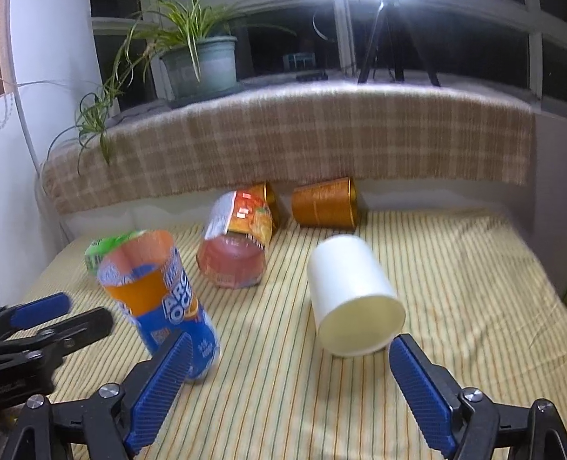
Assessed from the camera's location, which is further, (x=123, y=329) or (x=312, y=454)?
(x=123, y=329)

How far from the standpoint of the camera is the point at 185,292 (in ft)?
0.666

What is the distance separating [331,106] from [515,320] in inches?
13.44

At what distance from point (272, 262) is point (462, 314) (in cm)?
23.5

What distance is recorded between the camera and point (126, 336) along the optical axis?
0.282 meters

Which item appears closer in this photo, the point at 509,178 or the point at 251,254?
the point at 251,254

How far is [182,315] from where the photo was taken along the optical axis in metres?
0.198

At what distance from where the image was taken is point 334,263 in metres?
0.242

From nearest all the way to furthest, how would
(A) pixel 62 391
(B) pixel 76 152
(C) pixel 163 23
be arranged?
(A) pixel 62 391, (B) pixel 76 152, (C) pixel 163 23

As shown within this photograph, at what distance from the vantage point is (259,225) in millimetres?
326

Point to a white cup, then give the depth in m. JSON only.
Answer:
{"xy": [351, 299], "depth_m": 0.197}

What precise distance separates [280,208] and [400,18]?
0.374 m

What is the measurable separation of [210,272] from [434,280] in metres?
0.255

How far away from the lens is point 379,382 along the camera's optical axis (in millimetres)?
204

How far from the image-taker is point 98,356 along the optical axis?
257 mm

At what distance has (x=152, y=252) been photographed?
0.220 meters

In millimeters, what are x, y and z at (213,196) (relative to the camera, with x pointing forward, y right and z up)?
(457, -113, 55)

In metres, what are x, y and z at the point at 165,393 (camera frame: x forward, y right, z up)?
(0.078, -0.039, -0.053)
